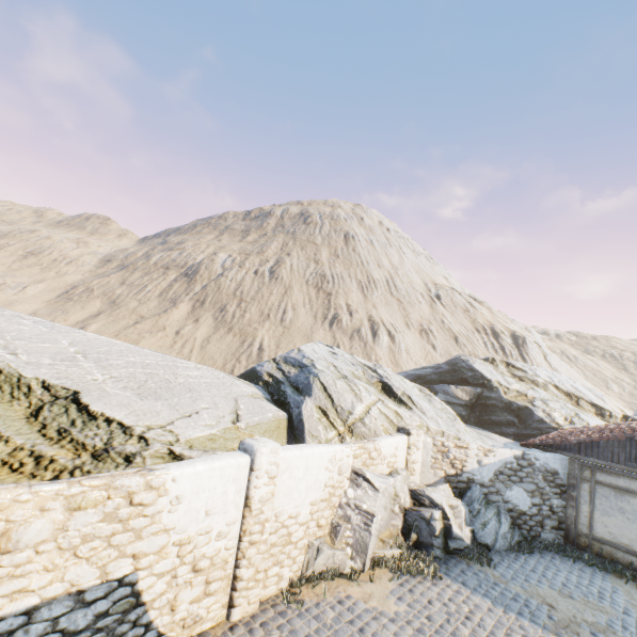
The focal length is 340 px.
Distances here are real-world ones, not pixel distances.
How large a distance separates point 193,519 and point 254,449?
5.06ft

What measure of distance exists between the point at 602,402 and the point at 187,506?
30.8 m

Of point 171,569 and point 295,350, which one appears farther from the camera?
point 295,350

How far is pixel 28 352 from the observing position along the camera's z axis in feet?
29.0

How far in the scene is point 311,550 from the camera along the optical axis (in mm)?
8081

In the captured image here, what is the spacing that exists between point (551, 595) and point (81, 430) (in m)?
12.2

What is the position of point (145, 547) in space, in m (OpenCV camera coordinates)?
(-2.76, 3.67, 5.46)

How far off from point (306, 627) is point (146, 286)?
5491 centimetres

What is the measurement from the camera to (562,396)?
82.7 ft

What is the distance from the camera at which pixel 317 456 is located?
8.29 meters

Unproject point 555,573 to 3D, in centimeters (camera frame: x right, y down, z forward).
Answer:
(684, 737, 975)

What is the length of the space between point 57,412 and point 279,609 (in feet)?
21.4

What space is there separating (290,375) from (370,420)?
380 centimetres

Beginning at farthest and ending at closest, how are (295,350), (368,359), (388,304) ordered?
(388,304), (368,359), (295,350)

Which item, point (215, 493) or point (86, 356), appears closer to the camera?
point (215, 493)

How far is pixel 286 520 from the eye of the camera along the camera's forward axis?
24.9ft

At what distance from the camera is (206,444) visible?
29.2ft

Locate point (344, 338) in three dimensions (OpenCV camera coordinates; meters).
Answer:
(3.42, 2.71, 44.99)

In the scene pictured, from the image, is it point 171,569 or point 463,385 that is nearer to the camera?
point 171,569

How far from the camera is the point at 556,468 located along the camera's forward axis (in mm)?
11721

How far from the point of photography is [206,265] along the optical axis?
58.1 meters

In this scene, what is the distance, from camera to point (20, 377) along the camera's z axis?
8.15 meters

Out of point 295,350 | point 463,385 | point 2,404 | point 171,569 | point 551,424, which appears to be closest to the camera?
point 171,569
